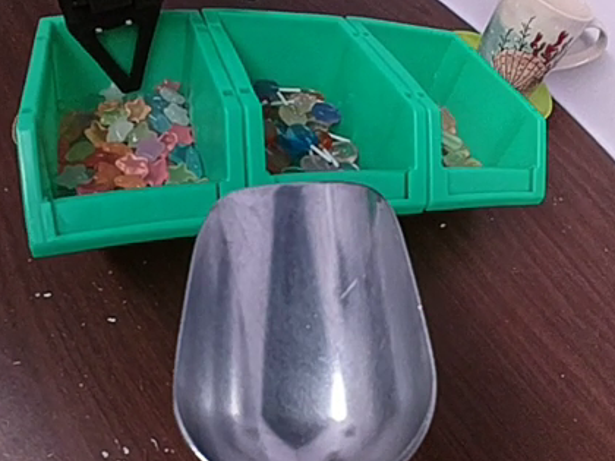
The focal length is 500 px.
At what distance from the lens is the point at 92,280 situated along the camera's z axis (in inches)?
12.53

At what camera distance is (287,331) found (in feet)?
0.41

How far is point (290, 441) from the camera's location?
10.8 cm

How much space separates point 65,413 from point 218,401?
0.719ft

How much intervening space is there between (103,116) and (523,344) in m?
0.36

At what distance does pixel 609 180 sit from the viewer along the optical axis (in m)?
0.49

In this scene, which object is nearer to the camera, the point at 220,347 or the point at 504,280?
the point at 220,347

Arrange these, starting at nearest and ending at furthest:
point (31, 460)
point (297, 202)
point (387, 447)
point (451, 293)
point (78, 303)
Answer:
point (387, 447) → point (297, 202) → point (31, 460) → point (78, 303) → point (451, 293)

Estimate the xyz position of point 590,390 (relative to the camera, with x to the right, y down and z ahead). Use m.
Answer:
(0.234, 0.128, 0.349)

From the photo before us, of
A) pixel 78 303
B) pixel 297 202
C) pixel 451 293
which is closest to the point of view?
pixel 297 202

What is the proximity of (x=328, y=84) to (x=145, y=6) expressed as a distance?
16.9 centimetres

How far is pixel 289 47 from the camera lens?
0.38 metres

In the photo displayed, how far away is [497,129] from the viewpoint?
0.39m

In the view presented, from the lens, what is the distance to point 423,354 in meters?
0.11

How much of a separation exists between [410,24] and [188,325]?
551 mm

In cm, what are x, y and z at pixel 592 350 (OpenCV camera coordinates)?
(24.5, 10.0, 37.0)

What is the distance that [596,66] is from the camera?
1.660 feet

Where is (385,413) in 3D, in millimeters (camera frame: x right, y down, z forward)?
(18, 42, 108)

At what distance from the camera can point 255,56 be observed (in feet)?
1.24

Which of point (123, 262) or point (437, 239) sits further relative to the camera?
point (437, 239)

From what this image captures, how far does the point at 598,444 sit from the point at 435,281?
0.19 metres

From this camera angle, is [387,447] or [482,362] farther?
[482,362]

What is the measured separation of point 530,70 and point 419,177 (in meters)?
0.25
